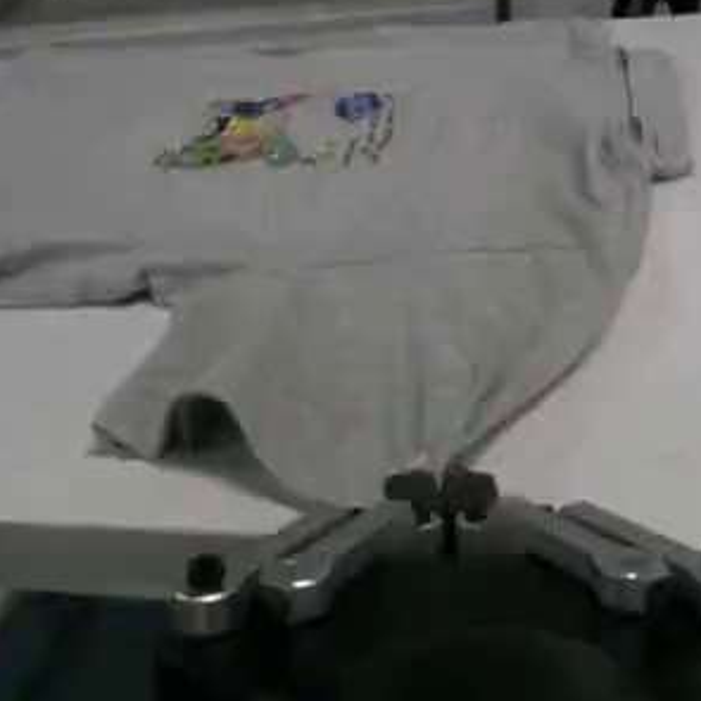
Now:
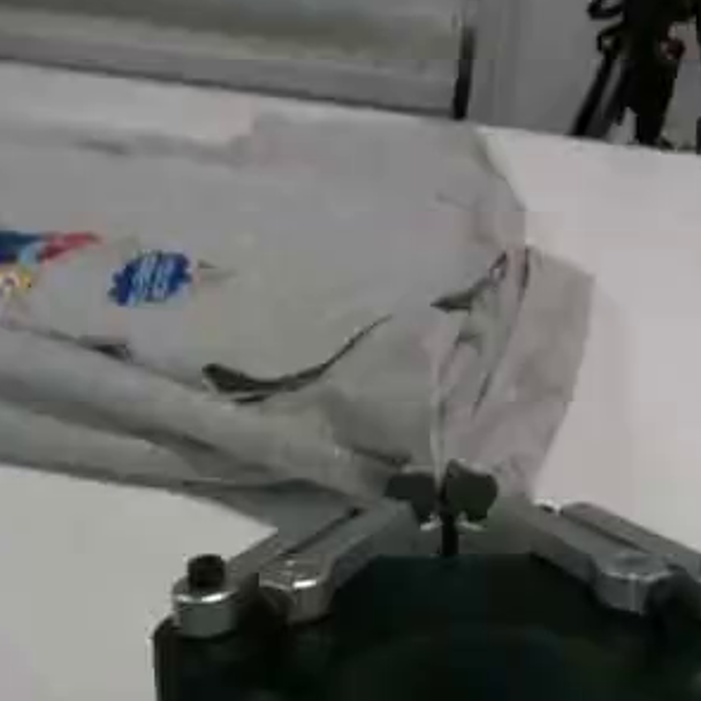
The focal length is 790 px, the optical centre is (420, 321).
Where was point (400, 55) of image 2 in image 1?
out of view
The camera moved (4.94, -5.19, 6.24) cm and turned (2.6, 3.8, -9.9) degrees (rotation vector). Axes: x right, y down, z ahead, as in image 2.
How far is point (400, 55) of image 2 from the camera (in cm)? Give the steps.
Same point in image 1: out of view, so can't triangulate
Estimated depth ≈ 113.9 cm
